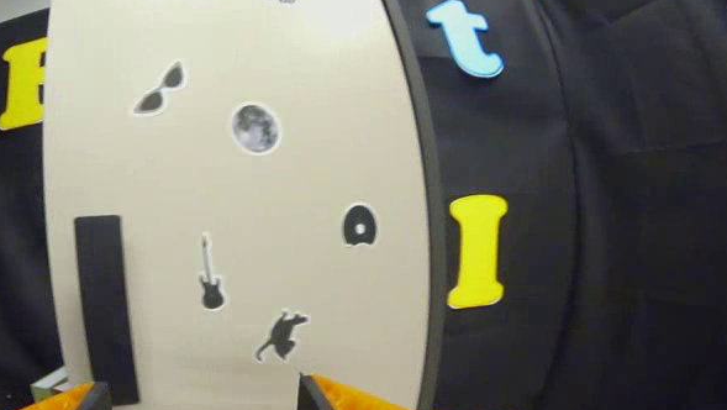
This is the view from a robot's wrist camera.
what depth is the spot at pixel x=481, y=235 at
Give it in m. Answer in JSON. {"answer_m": 0.922}
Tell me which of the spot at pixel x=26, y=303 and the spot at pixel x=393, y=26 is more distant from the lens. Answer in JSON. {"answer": "spot at pixel x=26, y=303"}
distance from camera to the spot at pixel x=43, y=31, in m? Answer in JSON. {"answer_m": 0.749}
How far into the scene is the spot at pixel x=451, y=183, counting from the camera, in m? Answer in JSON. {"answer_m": 0.906}
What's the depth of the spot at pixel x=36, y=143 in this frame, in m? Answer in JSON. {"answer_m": 0.740}
